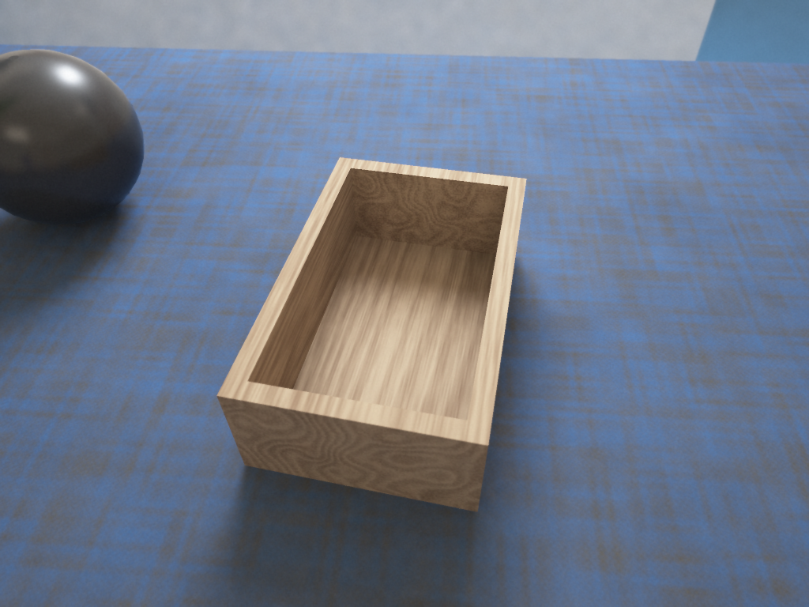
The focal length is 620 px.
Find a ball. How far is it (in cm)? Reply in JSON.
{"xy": [64, 138], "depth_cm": 21.9}
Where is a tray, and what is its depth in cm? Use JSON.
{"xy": [384, 335], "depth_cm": 21.3}
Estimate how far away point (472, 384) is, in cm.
19.8
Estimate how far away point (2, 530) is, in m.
0.170
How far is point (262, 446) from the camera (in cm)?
17.2
